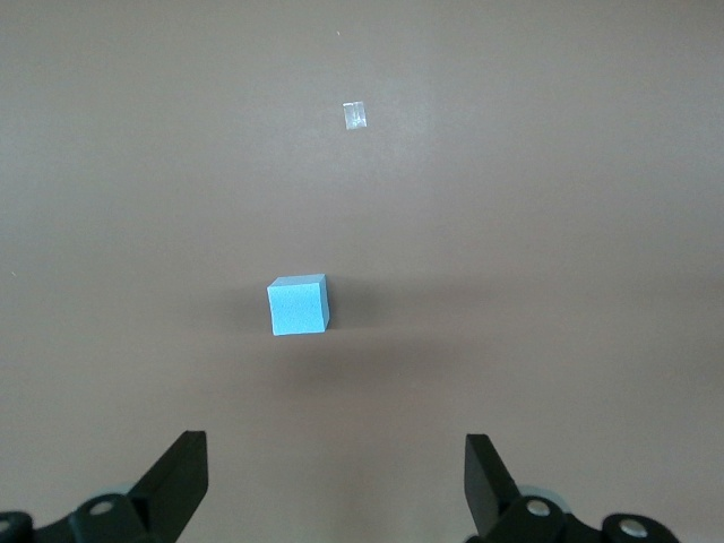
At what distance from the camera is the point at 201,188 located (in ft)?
1.745

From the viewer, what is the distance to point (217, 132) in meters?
0.519

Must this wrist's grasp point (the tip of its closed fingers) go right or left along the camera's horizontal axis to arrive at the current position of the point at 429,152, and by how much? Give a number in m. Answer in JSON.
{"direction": "right", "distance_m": 0.087}

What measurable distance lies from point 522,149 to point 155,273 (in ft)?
1.570

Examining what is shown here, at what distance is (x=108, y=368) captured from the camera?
57.9 centimetres

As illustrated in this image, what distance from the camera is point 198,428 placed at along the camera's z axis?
1.953ft

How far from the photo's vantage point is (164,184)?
20.91 inches

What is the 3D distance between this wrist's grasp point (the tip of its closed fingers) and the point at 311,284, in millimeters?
349

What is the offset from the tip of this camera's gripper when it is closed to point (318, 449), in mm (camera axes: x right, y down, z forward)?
(-55, 177, 440)

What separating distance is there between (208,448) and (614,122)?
67.0cm

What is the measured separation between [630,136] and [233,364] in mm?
572

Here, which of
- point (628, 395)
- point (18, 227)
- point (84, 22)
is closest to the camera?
point (84, 22)

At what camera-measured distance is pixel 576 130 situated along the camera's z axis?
0.521 m

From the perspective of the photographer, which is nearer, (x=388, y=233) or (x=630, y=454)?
(x=388, y=233)

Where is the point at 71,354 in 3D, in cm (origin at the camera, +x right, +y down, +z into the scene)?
(-38.8, 10.4, 57.5)

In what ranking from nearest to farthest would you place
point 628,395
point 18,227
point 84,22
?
1. point 84,22
2. point 18,227
3. point 628,395

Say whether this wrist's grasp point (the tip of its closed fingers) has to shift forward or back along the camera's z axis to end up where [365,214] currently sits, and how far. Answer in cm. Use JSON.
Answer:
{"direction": "forward", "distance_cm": 37.5}

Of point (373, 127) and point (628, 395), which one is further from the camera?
point (628, 395)

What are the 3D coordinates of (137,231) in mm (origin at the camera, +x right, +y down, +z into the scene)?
(-284, -56, 542)

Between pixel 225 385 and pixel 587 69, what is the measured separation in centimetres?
59.5

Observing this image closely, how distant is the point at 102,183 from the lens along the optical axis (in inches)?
20.87

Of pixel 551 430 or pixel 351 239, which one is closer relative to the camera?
pixel 351 239

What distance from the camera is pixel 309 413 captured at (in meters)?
0.592

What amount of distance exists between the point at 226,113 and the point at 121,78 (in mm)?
127

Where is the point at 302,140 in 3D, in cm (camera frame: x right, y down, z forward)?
(-7.5, -16.1, 52.1)

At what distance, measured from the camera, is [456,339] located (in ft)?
1.878

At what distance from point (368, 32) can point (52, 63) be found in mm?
366
